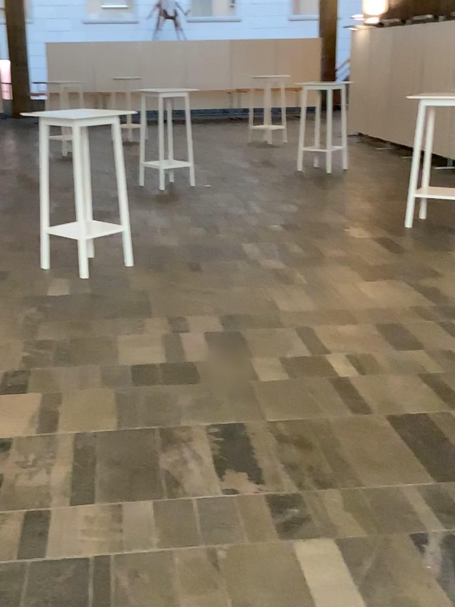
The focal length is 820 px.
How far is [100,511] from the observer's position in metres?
2.95

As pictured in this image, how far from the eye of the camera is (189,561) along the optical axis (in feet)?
8.74

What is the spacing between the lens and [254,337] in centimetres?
468

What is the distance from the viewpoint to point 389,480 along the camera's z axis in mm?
3162

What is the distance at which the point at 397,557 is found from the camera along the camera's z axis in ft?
8.86

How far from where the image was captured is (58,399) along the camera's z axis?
12.7ft

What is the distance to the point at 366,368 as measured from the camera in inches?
167

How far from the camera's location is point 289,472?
10.6 ft

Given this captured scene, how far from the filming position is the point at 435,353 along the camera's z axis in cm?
445

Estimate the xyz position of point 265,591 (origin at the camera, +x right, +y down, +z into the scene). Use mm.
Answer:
(116, 871, 2526)

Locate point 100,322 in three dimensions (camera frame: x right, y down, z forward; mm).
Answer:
(-764, 115, 4912)
